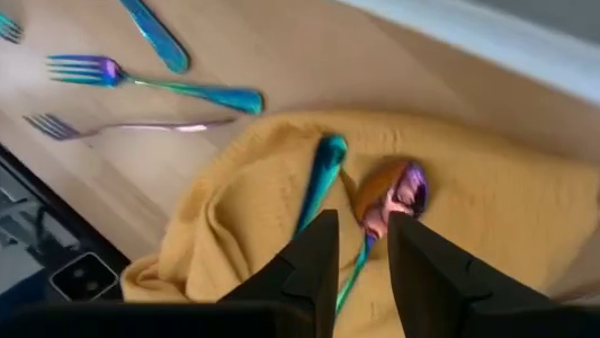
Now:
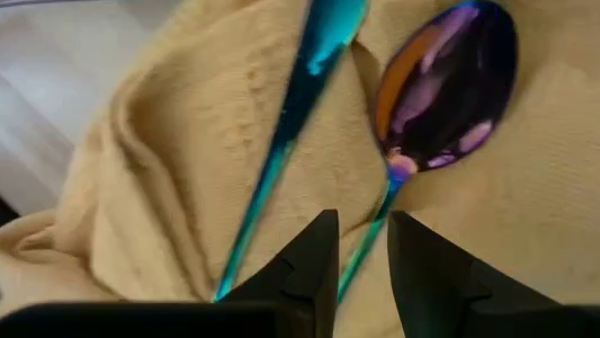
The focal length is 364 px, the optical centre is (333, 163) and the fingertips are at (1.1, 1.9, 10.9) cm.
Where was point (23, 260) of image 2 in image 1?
[142, 287]
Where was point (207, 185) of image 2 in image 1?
[259, 246]
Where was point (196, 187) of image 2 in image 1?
[252, 247]
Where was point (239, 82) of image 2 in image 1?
[276, 193]
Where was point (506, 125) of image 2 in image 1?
[424, 217]
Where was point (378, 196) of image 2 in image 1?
[358, 250]
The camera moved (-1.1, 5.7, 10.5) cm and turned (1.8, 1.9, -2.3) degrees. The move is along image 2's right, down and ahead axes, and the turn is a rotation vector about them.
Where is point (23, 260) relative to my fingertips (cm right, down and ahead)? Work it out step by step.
In image 1: (142, 287)
Lens distortion: small
Corrected for the turn = (142, 287) rotated by (-1.8, -1.9, 2.3) degrees = (119, 294)
Disparity in x = 119 - 23 = 96 px
Pixels from centre = 119 - 333 = -214 px
Depth = (focal length * move right - pixels from centre * move ahead) / disparity = (364 * (-1.1) - (-214) * 10.5) / 96 = (-400.4 - (-2247)) / 96 = 1846.6 / 96 = 19.2 cm
Right of the camera ~ -16.6 cm
Down from the camera ~ 5.2 cm
Offset = (right, down, depth) - fingertips = (-16.6, 5.2, 19.2) - (1.1, 1.9, 10.9) = (-17.7, 3.3, 8.3) cm
Between the fingers? no
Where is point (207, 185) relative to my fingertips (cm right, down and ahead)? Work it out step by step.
In image 1: (259, 246)
Lens distortion: small
Corrected for the turn = (259, 246) rotated by (-1.8, -1.9, 2.3) degrees = (242, 255)
Disparity in y = 255 - 185 = 70 px
Pixels from centre = 255 - 163 = 92 px
Depth = (focal length * move down - pixels from centre * move ahead) / disparity = (364 * 5.7 - 92 * 10.5) / 70 = (2074.8 - 966) / 70 = 1108.8 / 70 = 15.8 cm
Right of the camera = (x - centre x) * depth / focal length = (207 - 333) * 15.8 / 364 = -5.5 cm
Down from the camera = (y - centre y) * depth / focal length = (185 - 163) * 15.8 / 364 = 1.0 cm
Offset = (right, down, depth) - fingertips = (-5.5, 1.0, 15.8) - (1.1, 1.9, 10.9) = (-6.6, -0.9, 4.9) cm
Between the fingers? no
